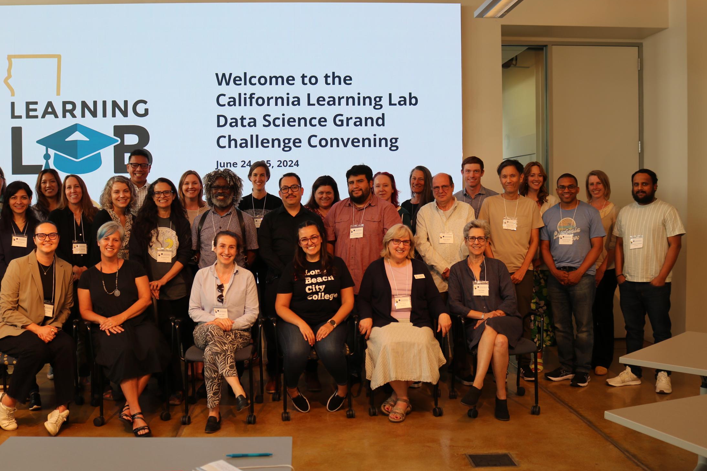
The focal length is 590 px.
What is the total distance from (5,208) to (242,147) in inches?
80.2

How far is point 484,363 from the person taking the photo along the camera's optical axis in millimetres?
3830

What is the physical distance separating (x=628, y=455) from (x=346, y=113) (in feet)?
11.9

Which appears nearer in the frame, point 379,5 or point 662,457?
point 662,457

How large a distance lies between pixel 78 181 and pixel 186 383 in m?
1.69

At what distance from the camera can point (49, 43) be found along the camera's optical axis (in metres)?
5.36

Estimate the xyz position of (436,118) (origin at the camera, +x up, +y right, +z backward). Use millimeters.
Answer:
(1107, 785, -5528)

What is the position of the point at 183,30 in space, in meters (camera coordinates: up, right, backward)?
(1.91, -1.58, -5.41)

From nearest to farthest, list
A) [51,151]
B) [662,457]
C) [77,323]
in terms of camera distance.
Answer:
[662,457] < [77,323] < [51,151]

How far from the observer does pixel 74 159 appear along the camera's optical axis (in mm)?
5422

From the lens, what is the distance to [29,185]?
541 cm

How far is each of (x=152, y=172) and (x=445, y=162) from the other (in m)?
2.74

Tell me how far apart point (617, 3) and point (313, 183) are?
360cm

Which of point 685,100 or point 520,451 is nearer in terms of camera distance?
point 520,451

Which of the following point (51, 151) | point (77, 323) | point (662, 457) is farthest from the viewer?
point (51, 151)

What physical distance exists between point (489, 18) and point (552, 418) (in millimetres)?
3759

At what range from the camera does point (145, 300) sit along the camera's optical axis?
384 cm

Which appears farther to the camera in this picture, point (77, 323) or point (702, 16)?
point (702, 16)

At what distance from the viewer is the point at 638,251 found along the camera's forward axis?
14.6 ft

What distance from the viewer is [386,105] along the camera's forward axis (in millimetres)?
5501

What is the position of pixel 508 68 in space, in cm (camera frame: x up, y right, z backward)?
(175, 163, -613)

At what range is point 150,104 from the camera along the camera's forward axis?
5.43 meters

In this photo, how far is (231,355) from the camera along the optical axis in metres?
3.68
